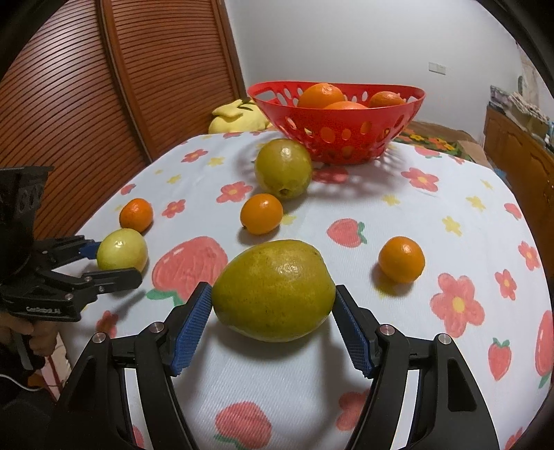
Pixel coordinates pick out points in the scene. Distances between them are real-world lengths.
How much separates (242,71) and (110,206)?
2.223 m

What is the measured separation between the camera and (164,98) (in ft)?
2.278

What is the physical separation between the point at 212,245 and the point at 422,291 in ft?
0.601

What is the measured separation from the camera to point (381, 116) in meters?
0.161

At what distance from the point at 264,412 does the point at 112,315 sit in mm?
159

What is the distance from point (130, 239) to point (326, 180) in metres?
0.214

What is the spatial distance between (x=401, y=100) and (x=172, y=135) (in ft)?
2.942

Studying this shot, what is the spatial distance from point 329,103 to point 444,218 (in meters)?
0.210

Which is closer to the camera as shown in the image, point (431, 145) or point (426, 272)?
point (426, 272)

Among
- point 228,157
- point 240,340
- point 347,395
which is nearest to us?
point 347,395

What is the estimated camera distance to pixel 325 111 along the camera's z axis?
0.168 meters

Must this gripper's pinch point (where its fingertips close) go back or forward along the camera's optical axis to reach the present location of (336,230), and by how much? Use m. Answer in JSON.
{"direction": "forward", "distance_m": 0.053}

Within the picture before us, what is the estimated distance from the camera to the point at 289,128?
221 mm

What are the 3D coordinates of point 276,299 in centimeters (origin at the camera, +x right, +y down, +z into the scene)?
(0.2, 3.1, 9.1)

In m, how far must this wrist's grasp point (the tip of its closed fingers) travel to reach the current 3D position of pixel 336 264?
0.057

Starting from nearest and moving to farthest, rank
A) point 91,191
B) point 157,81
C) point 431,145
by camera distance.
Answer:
point 91,191
point 157,81
point 431,145

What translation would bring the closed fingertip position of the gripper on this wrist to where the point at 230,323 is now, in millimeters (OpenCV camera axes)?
(-23, 13, -26)

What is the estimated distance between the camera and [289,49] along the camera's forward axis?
1.466 m

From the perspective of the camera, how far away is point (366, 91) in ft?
0.949

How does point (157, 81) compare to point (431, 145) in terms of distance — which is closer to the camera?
point (157, 81)

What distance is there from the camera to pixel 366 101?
298 millimetres

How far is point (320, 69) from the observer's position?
4.999ft

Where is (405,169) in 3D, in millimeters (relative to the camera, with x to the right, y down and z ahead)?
(176, -79, 233)

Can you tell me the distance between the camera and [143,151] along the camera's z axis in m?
0.718

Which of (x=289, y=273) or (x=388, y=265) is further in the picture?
(x=388, y=265)

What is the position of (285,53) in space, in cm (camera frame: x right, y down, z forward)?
(13.2, -167.4, 150.9)

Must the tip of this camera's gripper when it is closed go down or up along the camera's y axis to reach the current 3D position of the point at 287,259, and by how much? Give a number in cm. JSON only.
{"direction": "up", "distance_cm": 2.2}
